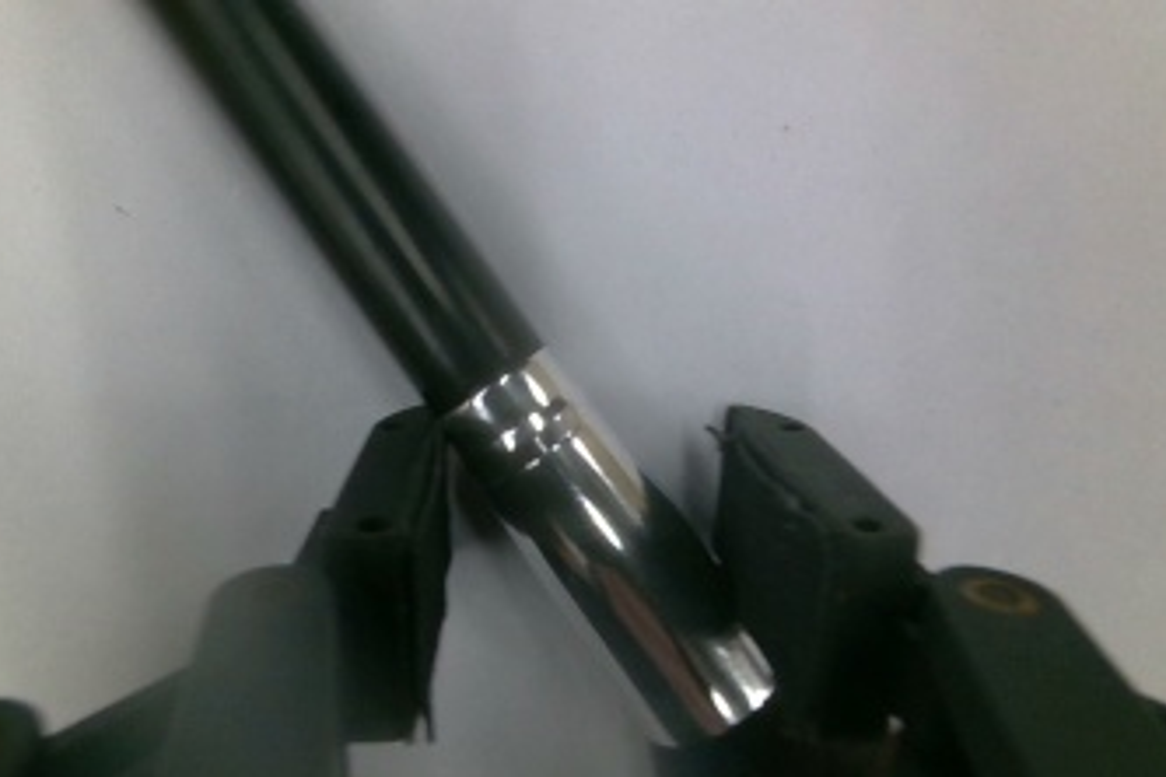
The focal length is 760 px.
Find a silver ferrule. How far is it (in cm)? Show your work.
Location: (614, 537)
Edges: (495, 384), (741, 720)
Size in pixels = √((741 - 495)² + (720 - 384)²) = 416 px
Physical size ≈ 4.8 cm
Depth = focal length · physical size / size in pixels = 760 · 4.8 / 416 = 8.8 cm
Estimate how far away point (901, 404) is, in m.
0.106
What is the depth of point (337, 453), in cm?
11.0
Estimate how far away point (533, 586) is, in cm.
11.1
